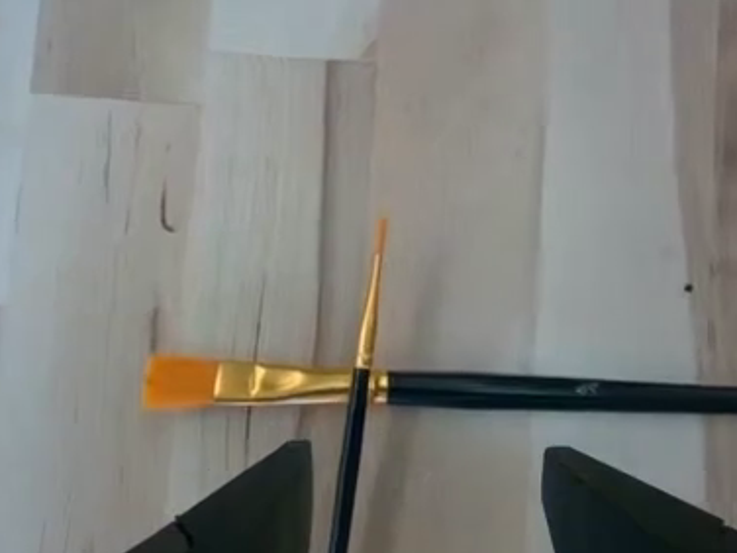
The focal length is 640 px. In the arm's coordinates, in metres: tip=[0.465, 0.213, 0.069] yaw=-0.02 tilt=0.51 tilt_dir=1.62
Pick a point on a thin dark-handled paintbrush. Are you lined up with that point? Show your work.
Thin dark-handled paintbrush: pixel (359, 379)
Where the gripper would land: (422, 467)
Offset right in the picture: about -0.015 m
Offset up in the picture: about 0.021 m
Picture right, in the arm's axes = (cos(yaw), sin(yaw)) = (cos(-0.02), sin(-0.02)) = (1.000, -0.020)
Picture up, in the arm's axes = (-sin(yaw), cos(yaw)) = (0.020, 1.000)
Move = offset right * picture right + offset up * picture up = -0.015 * (1.000, -0.020) + 0.021 * (0.020, 1.000) = (-0.015, 0.021) m
New position = tip + move = (0.465, 0.213) + (-0.015, 0.021) = (0.450, 0.234) m
Distance to move = sqrt((-0.015)^2 + 0.021^2) = 0.026 m
Lined up (within 0.02 m)? 0.026 >= 0.02, so no
